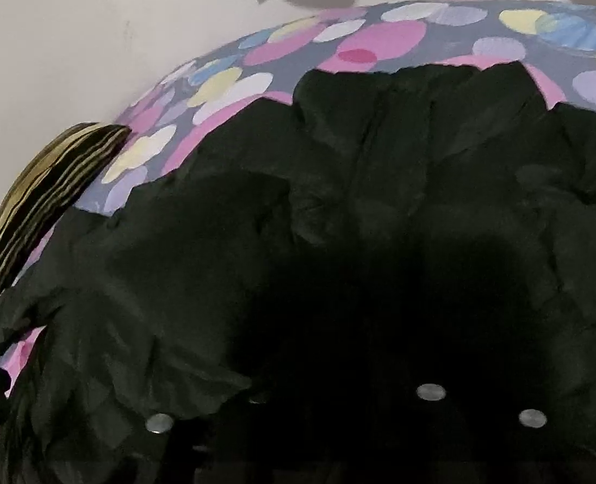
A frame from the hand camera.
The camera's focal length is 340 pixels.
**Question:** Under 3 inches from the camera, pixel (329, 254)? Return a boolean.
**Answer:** false

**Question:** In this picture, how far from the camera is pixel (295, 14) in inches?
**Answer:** 25.6 inches

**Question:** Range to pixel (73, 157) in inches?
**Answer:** 20.0 inches

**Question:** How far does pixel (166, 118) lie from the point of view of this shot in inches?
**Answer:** 19.8 inches

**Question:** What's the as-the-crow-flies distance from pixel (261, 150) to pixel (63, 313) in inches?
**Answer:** 7.8 inches

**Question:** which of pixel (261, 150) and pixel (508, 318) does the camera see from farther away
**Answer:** pixel (261, 150)

